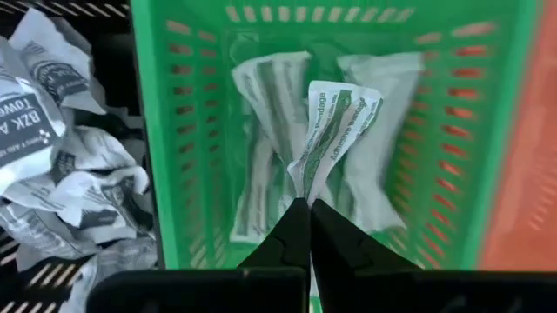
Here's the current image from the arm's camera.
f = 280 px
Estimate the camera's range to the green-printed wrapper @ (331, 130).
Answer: 11.4 cm
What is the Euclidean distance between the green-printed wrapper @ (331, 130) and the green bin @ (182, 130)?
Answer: 5.7 cm
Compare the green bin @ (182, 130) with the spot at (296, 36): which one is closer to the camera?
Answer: the green bin @ (182, 130)
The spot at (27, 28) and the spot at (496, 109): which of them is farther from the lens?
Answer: the spot at (27, 28)
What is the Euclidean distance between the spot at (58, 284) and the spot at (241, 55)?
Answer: 15.2 cm
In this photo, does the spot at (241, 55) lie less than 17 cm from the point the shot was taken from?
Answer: yes
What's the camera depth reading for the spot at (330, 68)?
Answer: 12.8 cm
